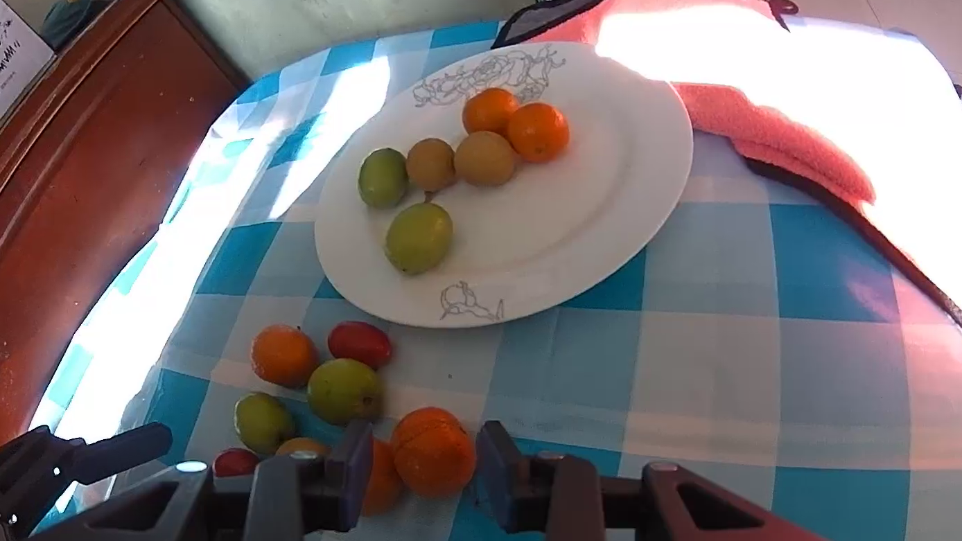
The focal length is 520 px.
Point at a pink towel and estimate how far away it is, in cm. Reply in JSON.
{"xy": [775, 123], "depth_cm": 16.9}
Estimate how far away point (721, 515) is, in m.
0.07
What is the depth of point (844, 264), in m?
0.16
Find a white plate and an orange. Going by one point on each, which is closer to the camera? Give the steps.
White plate: pixel (623, 206), depth ≈ 20.4 cm
Orange: pixel (434, 450), depth ≈ 17.2 cm
Compare the depths: 17.2 < 20.4
Closer to the camera: orange
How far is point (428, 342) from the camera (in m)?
0.22
